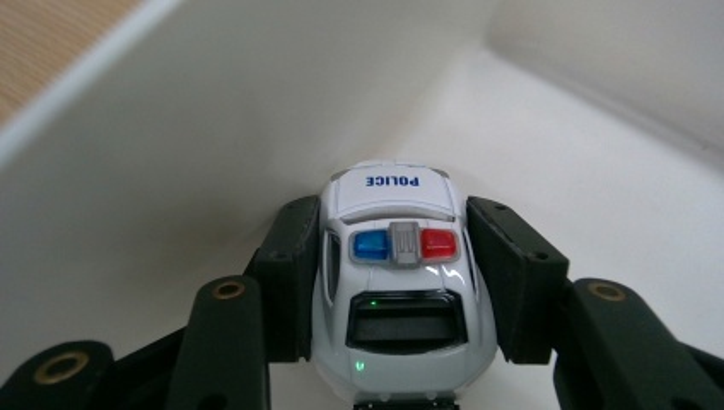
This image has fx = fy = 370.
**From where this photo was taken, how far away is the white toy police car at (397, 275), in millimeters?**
72 mm

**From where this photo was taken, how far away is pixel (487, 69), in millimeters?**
153 mm

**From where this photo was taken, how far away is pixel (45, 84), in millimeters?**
158 mm

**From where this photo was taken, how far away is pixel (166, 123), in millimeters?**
60 mm

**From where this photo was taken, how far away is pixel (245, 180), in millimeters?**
87 mm

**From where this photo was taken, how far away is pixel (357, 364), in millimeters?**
66 mm

